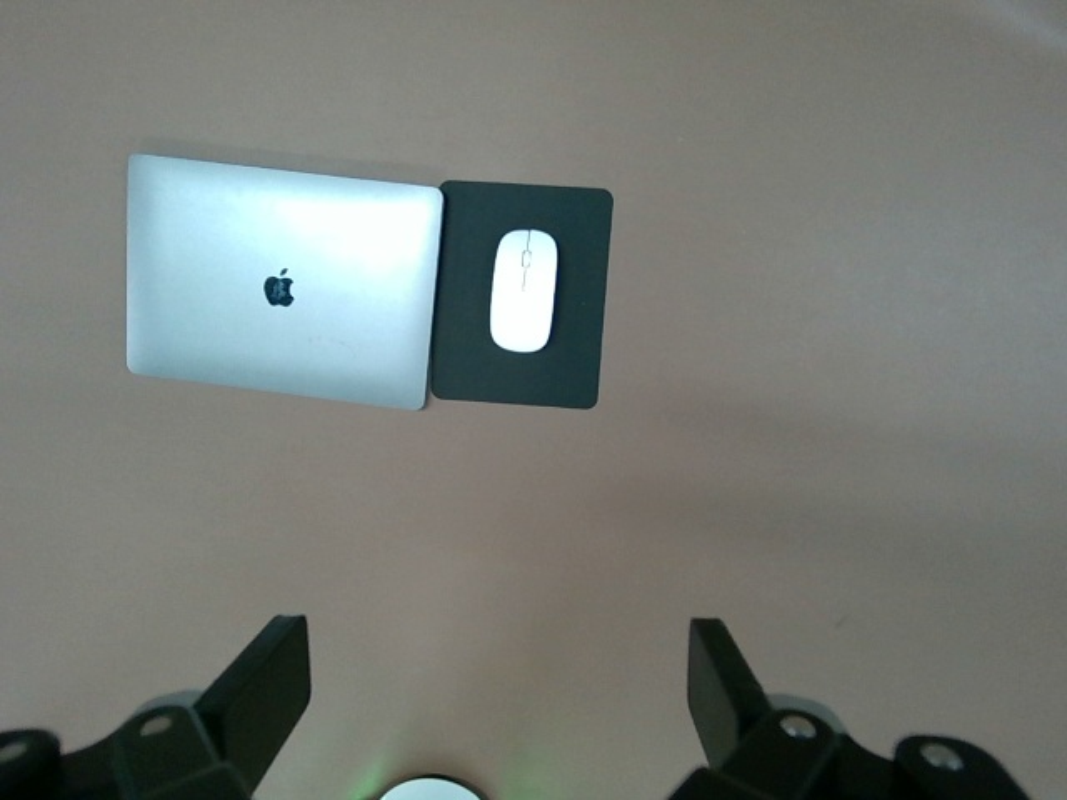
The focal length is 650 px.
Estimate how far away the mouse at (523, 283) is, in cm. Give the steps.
Real span ≈ 11.5 cm
Opposite edges: (518, 352), (528, 229)
Apparent span = √((528 − 518)² + (352 − 229)²) = 123 px
Depth = focal length × real span / apparent span = 650 × 11.5 / 123 = 60.8 cm
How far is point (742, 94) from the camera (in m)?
0.582
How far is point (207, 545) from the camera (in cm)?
67.7
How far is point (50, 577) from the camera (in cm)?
69.0
